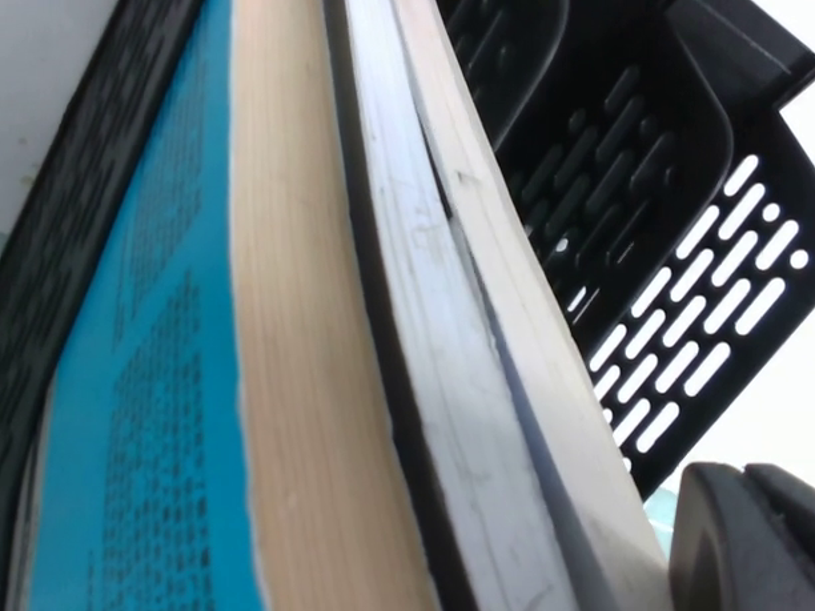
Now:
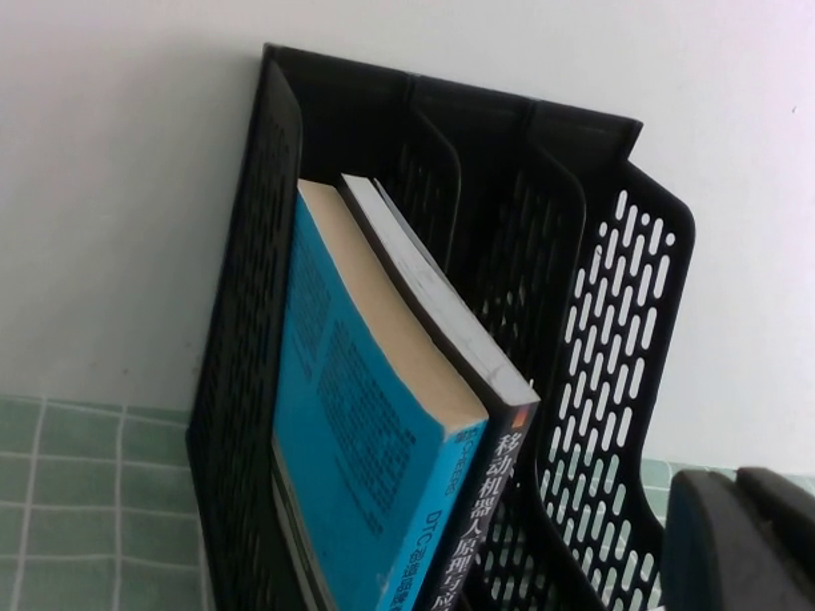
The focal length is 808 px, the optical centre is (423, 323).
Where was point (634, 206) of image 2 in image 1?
[761, 186]
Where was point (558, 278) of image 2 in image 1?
[629, 264]
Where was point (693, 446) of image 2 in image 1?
hidden
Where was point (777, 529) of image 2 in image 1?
on the gripper
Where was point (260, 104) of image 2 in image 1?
out of view
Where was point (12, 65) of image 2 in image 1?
out of view
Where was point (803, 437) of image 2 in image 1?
hidden
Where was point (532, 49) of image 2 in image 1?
out of view
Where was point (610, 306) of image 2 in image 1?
[661, 312]
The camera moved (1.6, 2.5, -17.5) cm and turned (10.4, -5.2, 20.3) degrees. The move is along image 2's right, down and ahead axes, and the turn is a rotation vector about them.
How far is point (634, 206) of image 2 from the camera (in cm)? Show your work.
Same point in image 1: (761, 186)
Lens distortion: small
Without the rotation = (761, 186) rotated by (-10.4, 5.2, -20.3) degrees = (794, 206)
Disparity in x = 794 − 634 = 160 px
Pixels from centre = 794 − 423 = 371 px
Depth = (focal length × move right − pixels from centre × move ahead) / disparity = (808 × 1.6 − 371 × (-17.5)) / 160 = (1292.8 − (-6492.5)) / 160 = 7785.3 / 160 = 48.7 cm
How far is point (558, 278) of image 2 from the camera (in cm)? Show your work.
Same point in image 1: (629, 264)
Lens distortion: small
Without the rotation = (629, 264) rotated by (-10.4, 5.2, -20.3) degrees = (698, 326)
Disparity in x = 698 − 558 = 140 px
Pixels from centre = 698 − 423 = 275 px
Depth = (focal length × move right − pixels from centre × move ahead) / disparity = (808 × 1.6 − 275 × (-17.5)) / 140 = (1292.8 − (-4812.5)) / 140 = 6105.3 / 140 = 43.6 cm
